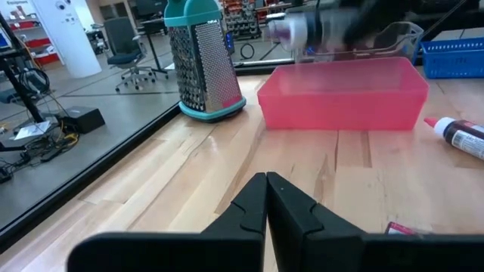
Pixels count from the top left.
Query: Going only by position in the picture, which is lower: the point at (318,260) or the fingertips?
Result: In the picture, the point at (318,260) appears lower than the fingertips.
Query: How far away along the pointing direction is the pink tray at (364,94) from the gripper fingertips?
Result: 24.8 centimeters along the approach axis.
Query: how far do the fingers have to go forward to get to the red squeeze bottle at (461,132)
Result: Approximately 18.8 centimeters.
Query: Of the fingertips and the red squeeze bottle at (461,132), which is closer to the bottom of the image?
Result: The fingertips are closer to the bottom edge than the red squeeze bottle at (461,132).
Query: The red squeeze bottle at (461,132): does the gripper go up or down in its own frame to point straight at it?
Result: For pointing at the red squeeze bottle at (461,132), the required vertical shift in the gripper's frame is down.
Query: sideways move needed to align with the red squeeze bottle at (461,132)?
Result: 25.8 centimeters right to line up with the red squeeze bottle at (461,132).
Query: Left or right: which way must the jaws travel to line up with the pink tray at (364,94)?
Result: Right, no doubt.
